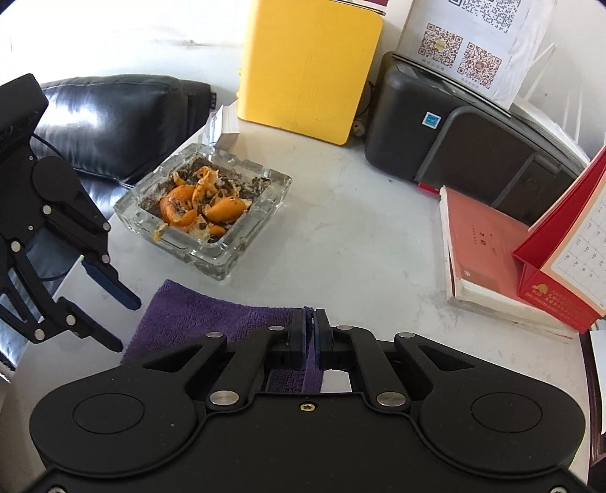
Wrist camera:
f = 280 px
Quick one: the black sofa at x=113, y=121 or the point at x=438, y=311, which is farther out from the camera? the black sofa at x=113, y=121
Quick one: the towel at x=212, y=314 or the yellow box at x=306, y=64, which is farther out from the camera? the yellow box
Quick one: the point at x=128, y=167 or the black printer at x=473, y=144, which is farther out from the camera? the point at x=128, y=167
